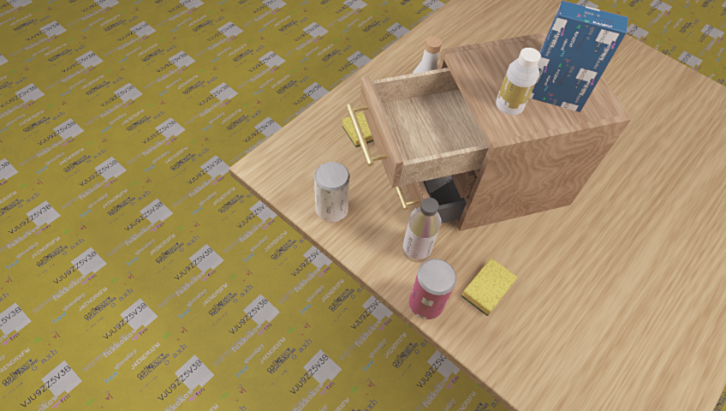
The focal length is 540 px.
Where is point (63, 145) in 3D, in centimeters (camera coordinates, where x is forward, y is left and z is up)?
(206.0, 114.3, 22.7)

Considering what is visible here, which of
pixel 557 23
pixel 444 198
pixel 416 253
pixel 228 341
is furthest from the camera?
pixel 228 341

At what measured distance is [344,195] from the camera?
3.324ft

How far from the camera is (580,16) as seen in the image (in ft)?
2.567

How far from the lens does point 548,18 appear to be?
4.790ft

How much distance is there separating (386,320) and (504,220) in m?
0.769

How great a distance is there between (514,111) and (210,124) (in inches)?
60.54

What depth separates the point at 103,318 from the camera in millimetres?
1712

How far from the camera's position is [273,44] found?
7.939ft

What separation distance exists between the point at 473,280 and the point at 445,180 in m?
0.235

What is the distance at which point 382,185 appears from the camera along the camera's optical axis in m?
1.137

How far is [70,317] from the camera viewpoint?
1.707 meters

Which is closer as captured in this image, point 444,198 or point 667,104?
point 444,198

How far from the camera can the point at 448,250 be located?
1.063 meters

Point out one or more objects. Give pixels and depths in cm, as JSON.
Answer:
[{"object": "box", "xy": [576, 54], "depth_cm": 82.4}, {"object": "sponge", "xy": [489, 287], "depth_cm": 99.6}, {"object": "can", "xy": [331, 191], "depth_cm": 98.3}, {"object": "bottle", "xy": [421, 231], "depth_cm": 94.7}]

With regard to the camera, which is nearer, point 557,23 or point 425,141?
point 557,23

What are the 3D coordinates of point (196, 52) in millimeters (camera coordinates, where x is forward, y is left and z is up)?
(2367, 731, 671)

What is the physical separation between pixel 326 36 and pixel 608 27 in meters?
1.848
